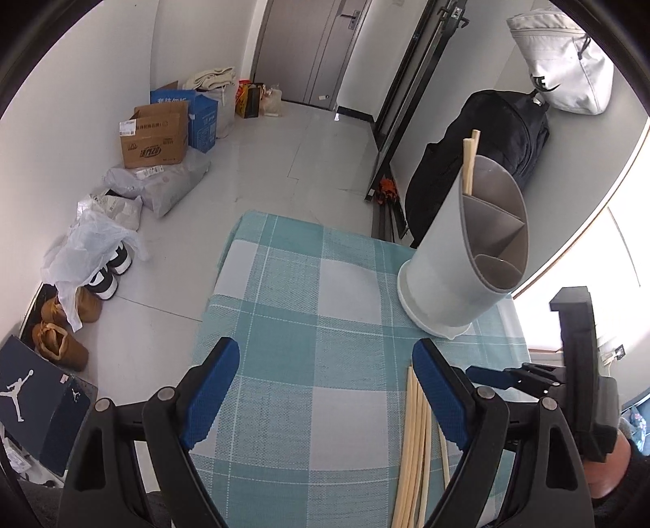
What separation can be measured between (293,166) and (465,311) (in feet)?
3.802

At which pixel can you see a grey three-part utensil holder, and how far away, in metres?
[459,260], 0.187 metres

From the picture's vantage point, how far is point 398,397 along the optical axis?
20.7 cm

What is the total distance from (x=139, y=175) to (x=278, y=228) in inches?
32.08

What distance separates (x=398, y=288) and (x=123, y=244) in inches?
29.89

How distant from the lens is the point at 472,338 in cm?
27.2

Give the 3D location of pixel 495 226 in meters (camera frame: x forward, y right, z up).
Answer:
(0.208, 0.173, 0.051)

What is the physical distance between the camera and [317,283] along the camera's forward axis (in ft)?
0.853

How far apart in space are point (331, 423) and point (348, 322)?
98 mm

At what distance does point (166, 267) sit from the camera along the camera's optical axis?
658 mm

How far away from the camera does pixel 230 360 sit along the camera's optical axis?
0.099 meters

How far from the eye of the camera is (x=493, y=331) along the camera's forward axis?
0.290 m

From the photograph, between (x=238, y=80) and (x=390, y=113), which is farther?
(x=390, y=113)

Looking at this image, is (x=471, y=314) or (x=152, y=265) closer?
(x=471, y=314)

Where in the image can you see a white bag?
(565, 69)

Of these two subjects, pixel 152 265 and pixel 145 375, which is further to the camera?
pixel 152 265

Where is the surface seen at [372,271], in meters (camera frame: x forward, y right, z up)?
(0.293, 0.056, 0.007)

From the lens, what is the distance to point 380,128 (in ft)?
5.908

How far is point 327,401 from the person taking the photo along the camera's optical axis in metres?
0.190

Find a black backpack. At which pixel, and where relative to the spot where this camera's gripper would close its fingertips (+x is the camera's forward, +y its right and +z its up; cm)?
(496,127), offset (20.0, 33.0, 32.1)

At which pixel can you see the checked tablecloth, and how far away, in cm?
[309,284], 25.5 cm
